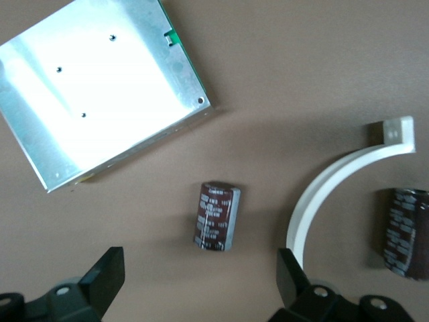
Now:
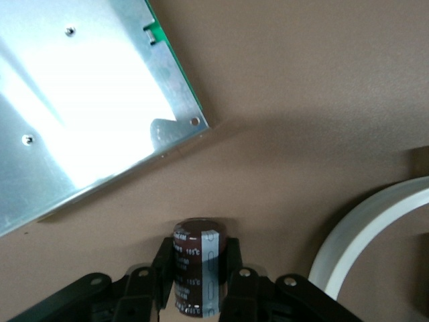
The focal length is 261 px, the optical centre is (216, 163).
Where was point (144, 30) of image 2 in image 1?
[164, 36]
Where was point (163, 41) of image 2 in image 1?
[178, 43]
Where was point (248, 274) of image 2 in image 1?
on the gripper
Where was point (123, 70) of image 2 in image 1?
[149, 64]
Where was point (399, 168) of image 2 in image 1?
[359, 138]
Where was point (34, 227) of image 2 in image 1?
[78, 186]
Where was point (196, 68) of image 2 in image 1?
[201, 63]
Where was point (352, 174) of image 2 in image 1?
[323, 144]
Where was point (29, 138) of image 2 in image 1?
[83, 113]
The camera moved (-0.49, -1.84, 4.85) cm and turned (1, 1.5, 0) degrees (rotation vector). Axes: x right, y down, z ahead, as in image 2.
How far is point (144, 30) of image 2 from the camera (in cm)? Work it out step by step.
In image 1: (164, 36)
Lens distortion: small
With the camera's turn undone = (164, 36) rotated by (-1, -1.5, 0) degrees = (157, 41)
Shift in x = 157 − 144 = 13 px
Pixels from centre = 157 − 216 = -59 px
Depth = (focal length × move right − pixels from centre × move ahead) ÷ shift = (261 × (-0.49) − (-59) × 4.85) ÷ 13 = (-127.89 − (-286.15)) ÷ 13 = 158.26 ÷ 13 = 12.2 cm
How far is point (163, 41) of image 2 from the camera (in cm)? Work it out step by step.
In image 1: (178, 43)
Lens distortion: small
With the camera's turn undone = (178, 43) rotated by (-1, -1.5, 0) degrees = (171, 48)
Shift in x = 171 − 163 = 8 px, too small to triangulate
Depth ≈ 11.6 cm
